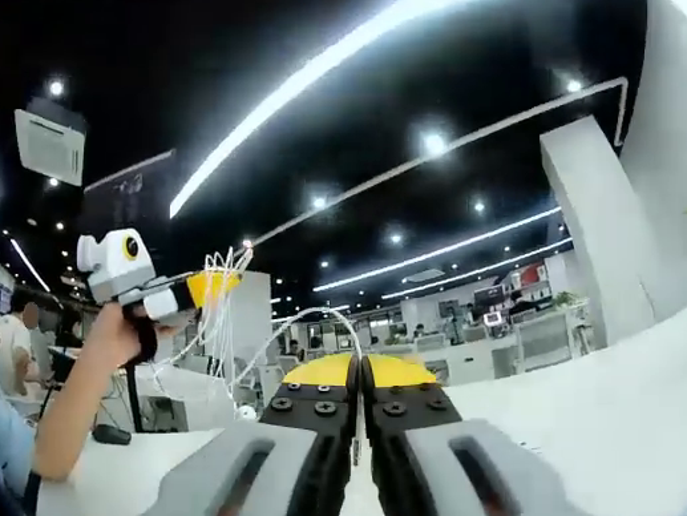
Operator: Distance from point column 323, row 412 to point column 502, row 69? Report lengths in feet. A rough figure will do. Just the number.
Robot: 9
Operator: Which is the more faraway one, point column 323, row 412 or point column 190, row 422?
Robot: point column 190, row 422
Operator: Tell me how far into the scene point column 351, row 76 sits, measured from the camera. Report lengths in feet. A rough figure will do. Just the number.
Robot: 6
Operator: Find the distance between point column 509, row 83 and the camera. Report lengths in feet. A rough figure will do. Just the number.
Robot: 6
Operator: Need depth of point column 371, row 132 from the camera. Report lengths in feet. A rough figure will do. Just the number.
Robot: 8
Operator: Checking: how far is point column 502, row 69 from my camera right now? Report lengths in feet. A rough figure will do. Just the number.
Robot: 6
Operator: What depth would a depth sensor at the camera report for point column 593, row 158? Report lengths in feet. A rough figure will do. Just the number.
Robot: 6
